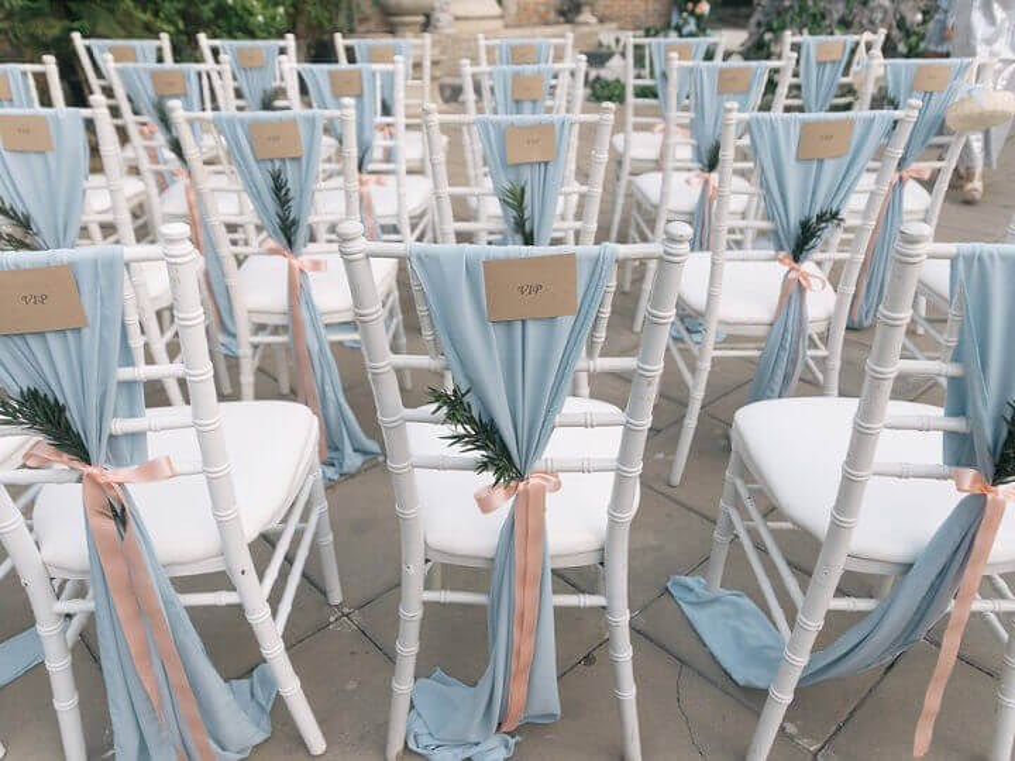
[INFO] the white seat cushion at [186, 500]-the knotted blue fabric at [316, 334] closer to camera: The white seat cushion.
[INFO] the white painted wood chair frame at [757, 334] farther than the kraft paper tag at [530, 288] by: 0.84 meters.
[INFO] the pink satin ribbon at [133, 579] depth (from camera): 1.31 meters.
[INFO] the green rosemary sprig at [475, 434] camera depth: 1.24 meters.
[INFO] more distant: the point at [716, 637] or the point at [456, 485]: The point at [716, 637].
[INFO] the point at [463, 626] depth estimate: 1.72 meters.
